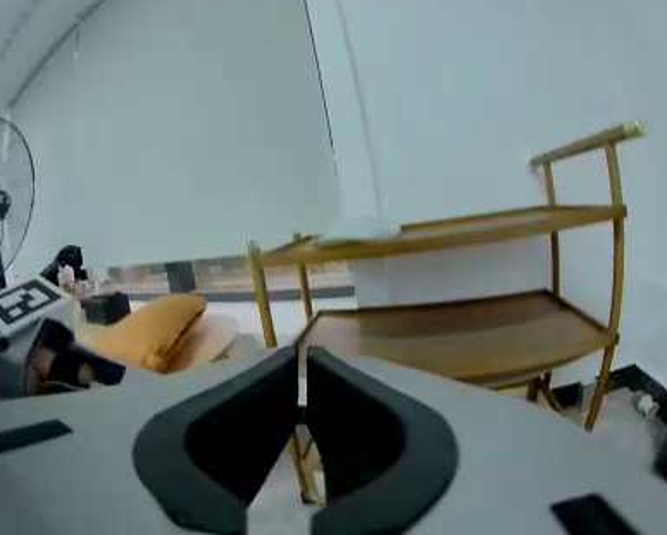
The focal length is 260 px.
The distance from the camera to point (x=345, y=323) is 64.4 cm.
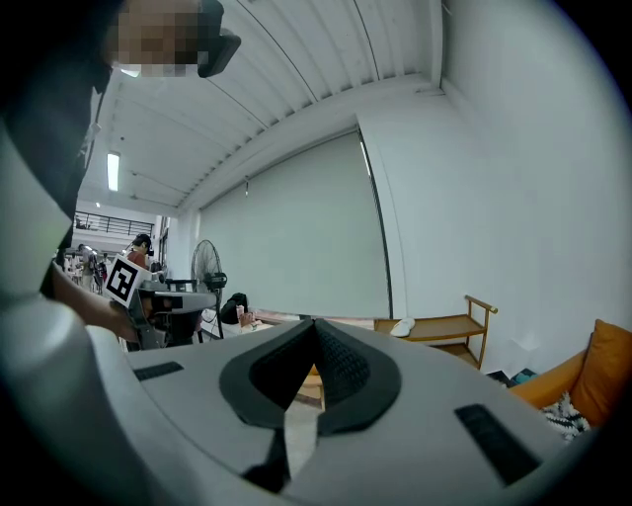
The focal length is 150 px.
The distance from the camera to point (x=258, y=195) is 185.9 cm.
